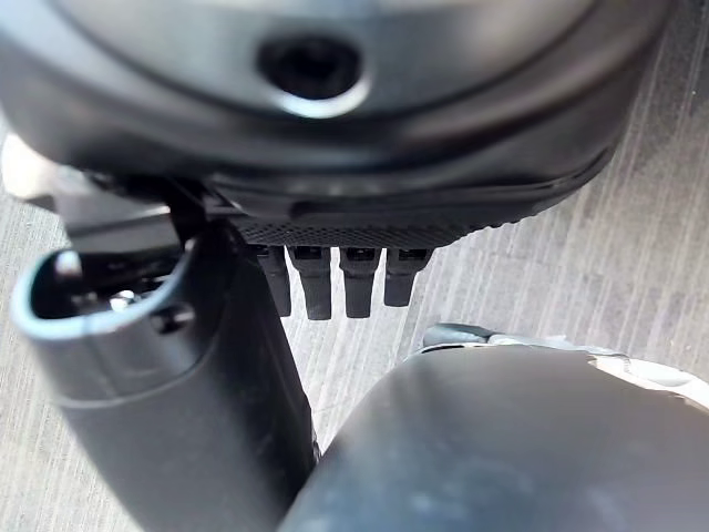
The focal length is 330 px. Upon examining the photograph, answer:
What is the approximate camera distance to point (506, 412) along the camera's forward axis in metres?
0.099

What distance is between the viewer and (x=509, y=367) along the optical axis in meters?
0.128

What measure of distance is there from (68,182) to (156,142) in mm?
15

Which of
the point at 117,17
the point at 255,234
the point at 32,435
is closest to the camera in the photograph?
the point at 117,17

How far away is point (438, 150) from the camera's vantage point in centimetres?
5.5

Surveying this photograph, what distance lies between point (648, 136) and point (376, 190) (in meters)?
0.702

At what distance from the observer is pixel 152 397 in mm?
47

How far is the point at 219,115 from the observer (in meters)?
0.048

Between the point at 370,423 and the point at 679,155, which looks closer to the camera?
the point at 370,423

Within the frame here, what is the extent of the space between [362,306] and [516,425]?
7.8 centimetres

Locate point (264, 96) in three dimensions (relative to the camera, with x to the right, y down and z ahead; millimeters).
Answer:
(-13, -26, 48)

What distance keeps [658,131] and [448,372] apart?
2.200 ft

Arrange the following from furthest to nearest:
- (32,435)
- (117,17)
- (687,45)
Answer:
(32,435) → (687,45) → (117,17)

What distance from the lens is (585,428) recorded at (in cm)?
9.5

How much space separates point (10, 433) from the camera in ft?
2.453

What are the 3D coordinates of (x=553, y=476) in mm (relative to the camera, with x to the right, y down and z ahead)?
(45, 45, 75)

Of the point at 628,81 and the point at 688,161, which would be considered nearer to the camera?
the point at 628,81

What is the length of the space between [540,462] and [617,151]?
0.660 metres

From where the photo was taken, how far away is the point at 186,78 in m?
0.044

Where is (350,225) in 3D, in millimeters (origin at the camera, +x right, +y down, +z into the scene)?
(-1, -12, 78)

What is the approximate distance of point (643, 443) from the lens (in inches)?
3.59

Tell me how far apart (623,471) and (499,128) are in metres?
0.085

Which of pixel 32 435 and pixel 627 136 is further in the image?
pixel 32 435
